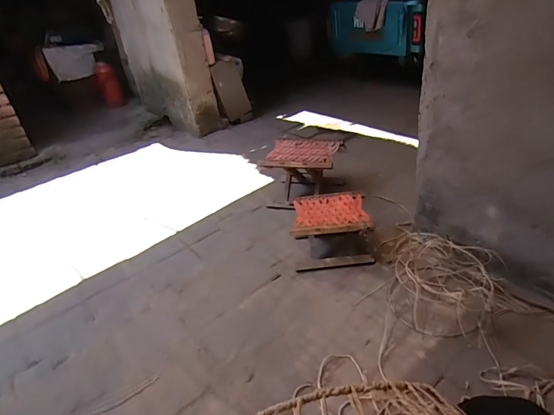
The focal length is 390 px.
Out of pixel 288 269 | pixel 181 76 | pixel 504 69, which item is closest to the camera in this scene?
pixel 504 69

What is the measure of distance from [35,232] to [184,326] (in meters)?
1.136

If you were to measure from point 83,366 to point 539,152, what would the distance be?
1.453 meters

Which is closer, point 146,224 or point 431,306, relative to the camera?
point 431,306

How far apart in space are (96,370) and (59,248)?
2.585ft

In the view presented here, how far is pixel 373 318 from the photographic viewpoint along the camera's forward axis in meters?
1.203

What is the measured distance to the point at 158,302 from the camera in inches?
54.88

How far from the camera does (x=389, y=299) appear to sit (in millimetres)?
1242

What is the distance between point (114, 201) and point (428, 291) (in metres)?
1.656

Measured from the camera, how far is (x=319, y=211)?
1407 millimetres

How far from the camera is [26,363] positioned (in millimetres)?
1241

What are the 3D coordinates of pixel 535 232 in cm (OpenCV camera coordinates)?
(78.4, 7.8, 112.4)

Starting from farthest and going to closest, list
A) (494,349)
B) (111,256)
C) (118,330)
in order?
(111,256) → (118,330) → (494,349)

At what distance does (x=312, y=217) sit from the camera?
1383 mm

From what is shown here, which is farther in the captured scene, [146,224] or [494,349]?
[146,224]

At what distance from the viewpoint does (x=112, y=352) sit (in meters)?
1.226

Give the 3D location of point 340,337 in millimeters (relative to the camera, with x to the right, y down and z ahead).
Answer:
(197, 401, 1183)

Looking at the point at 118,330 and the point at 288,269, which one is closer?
the point at 118,330

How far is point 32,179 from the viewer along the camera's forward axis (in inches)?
100.36

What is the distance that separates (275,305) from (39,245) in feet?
3.947

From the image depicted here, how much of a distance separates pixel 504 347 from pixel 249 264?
88.9 centimetres

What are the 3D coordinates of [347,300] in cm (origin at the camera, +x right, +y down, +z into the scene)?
(23.2, 30.6, 125.8)

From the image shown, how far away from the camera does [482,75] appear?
1.024 m
